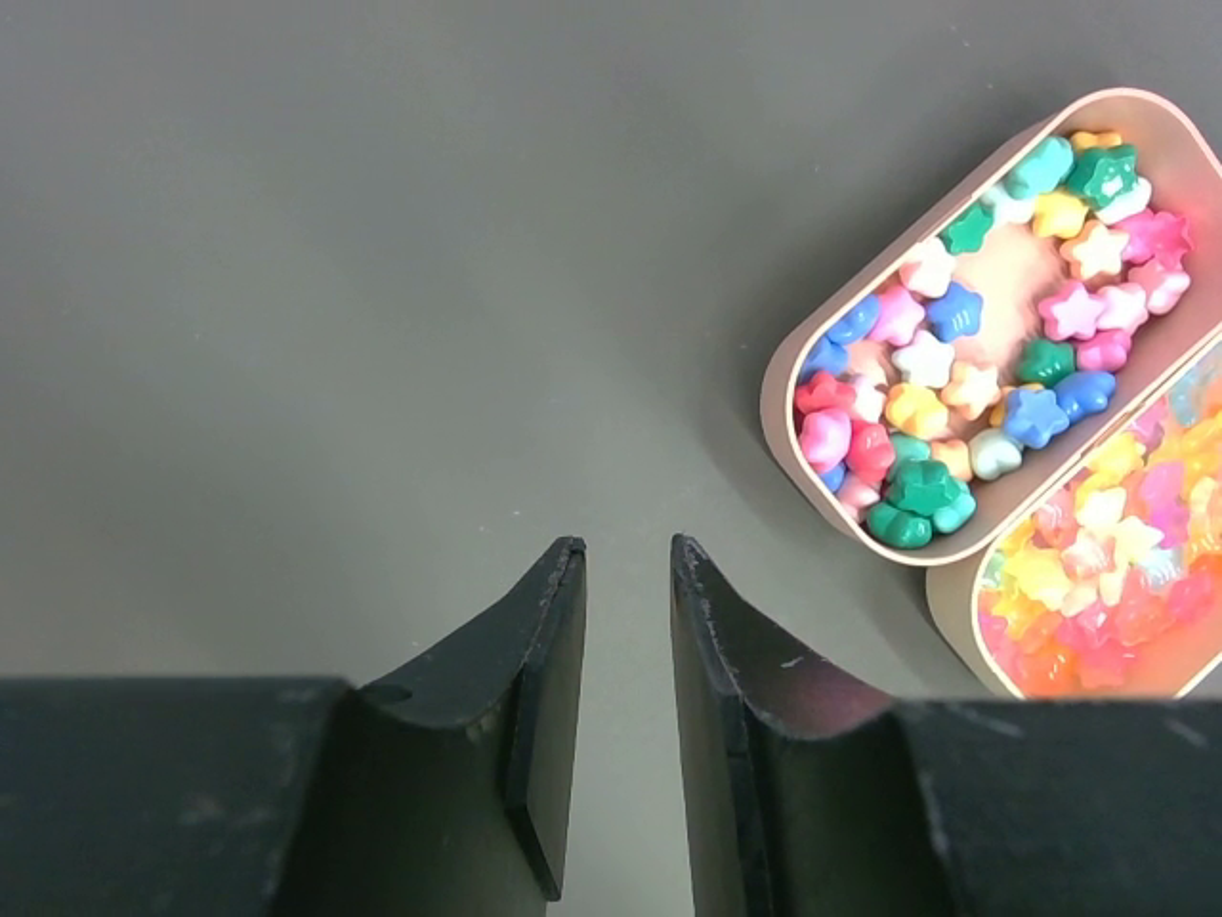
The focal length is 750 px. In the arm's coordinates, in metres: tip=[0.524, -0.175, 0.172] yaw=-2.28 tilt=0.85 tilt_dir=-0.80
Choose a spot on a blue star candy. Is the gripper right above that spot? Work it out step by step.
Blue star candy: at (951, 314)
Going straight down, the gripper lands at: (592, 498)
Error right in the image ≈ 0.140 m
Error up in the image ≈ 0.072 m
Image right, in the arm's axes = (cos(yaw), sin(yaw)) = (cos(-2.28), sin(-2.28)) = (-0.651, -0.759)
Image up, in the arm's axes = (-sin(yaw), cos(yaw)) = (0.759, -0.651)
Move = error right × image right + error up × image up = 0.140 × (-0.651, -0.759) + 0.072 × (0.759, -0.651) = (-0.036, -0.153) m
Target = tip + move = (0.524, -0.175) + (-0.036, -0.153) = (0.488, -0.328) m
Length of the move = √((-0.036)² + (-0.153)²) = 0.157 m
Lined up (within 0.02 m)? 0.157 ≥ 0.02, so no
